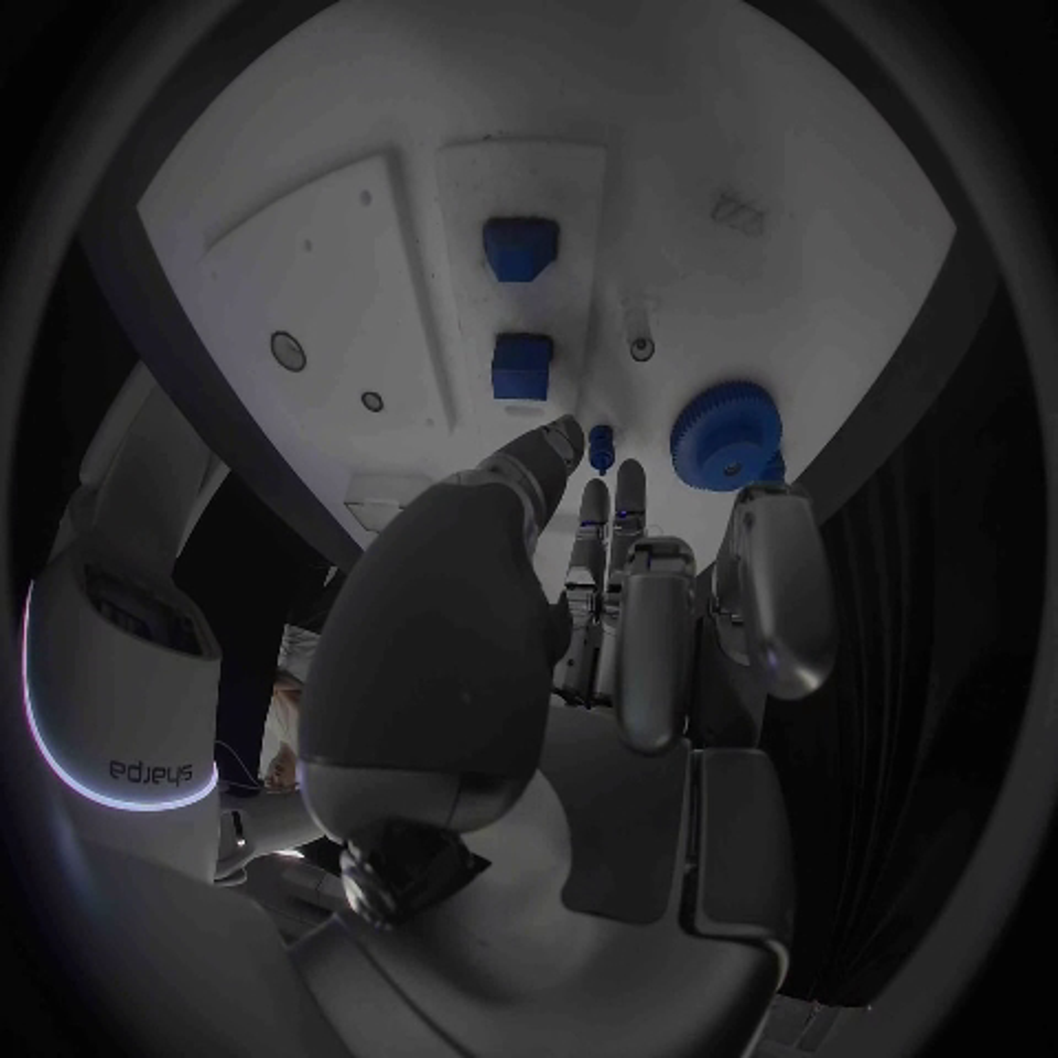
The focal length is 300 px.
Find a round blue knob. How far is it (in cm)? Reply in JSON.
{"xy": [728, 433], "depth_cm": 12.5}
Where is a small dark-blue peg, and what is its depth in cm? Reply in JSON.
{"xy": [600, 448], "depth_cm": 15.0}
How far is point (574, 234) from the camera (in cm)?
7.8
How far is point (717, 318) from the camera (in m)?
0.098
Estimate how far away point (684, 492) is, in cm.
19.0
